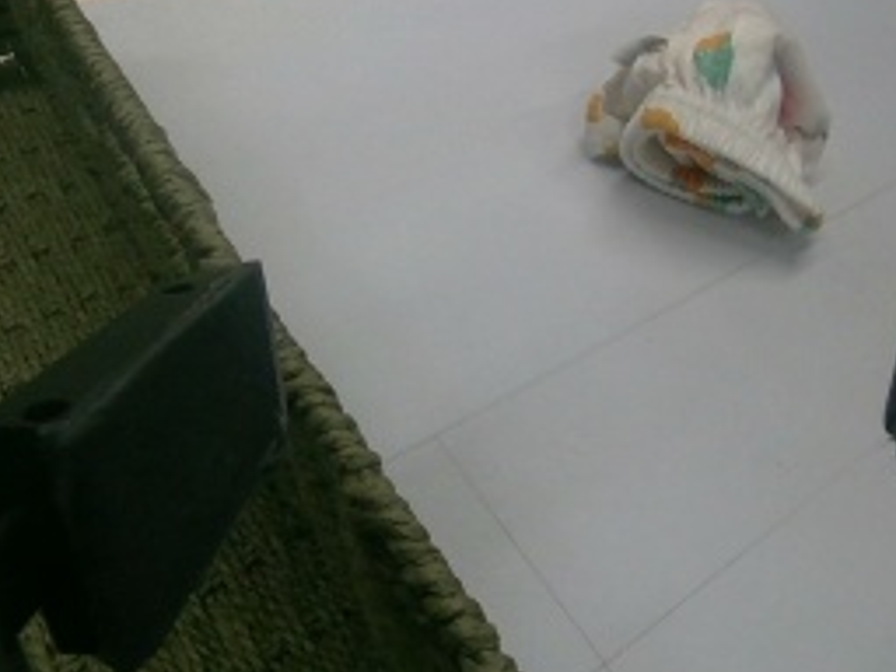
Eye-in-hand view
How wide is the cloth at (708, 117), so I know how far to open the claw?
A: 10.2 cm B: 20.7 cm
A
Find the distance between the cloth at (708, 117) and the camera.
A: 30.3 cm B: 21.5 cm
A
